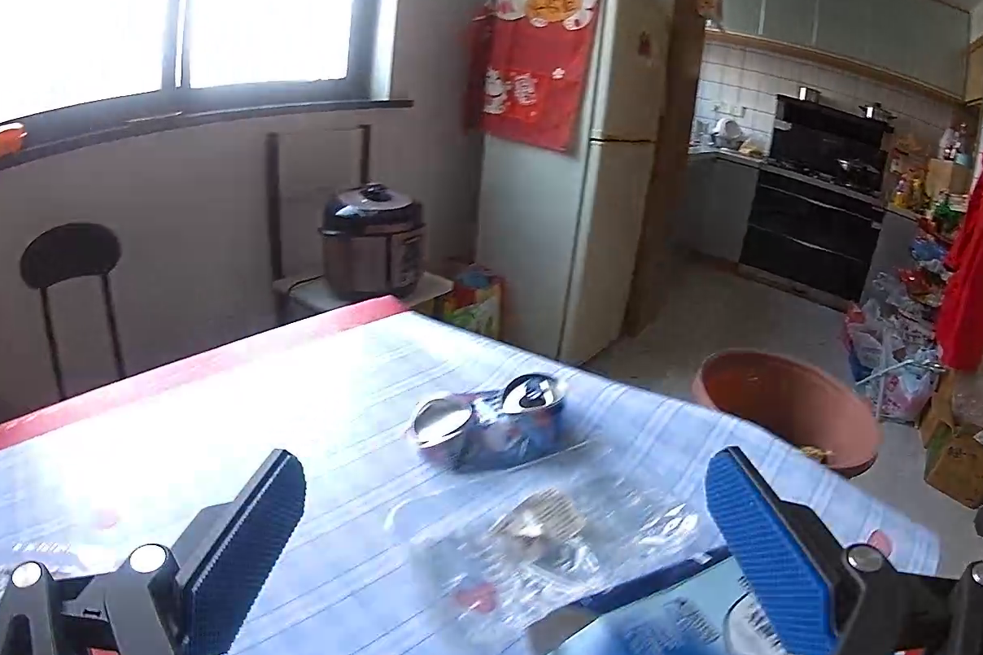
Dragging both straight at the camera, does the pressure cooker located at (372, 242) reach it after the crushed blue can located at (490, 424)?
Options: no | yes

yes

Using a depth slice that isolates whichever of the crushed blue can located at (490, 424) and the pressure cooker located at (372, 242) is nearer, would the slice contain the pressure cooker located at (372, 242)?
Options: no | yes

no

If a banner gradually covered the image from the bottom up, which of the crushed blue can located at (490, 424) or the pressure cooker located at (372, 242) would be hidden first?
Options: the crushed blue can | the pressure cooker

the crushed blue can

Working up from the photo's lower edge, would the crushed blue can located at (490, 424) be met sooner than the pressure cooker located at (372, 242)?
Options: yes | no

yes

